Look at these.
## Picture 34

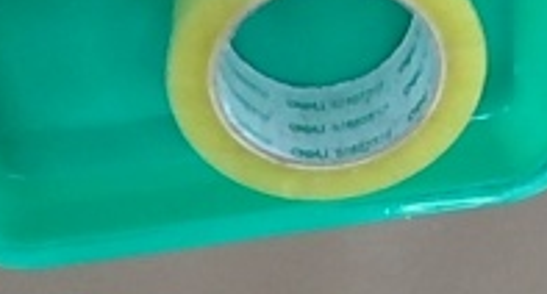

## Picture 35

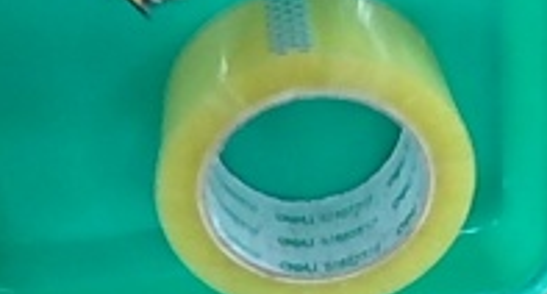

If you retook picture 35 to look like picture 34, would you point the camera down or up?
down
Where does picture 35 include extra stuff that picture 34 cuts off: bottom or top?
top
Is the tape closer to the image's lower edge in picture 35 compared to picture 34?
yes
